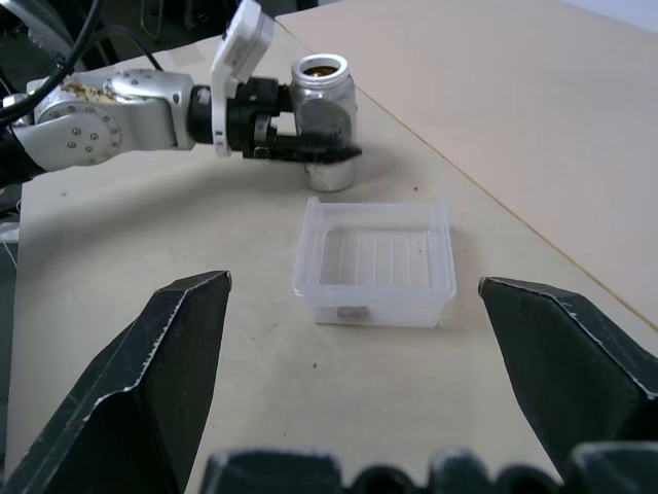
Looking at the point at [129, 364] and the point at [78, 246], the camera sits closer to the point at [129, 364].
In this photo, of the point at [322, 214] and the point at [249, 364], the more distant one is the point at [322, 214].
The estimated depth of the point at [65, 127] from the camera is 29.5 cm.
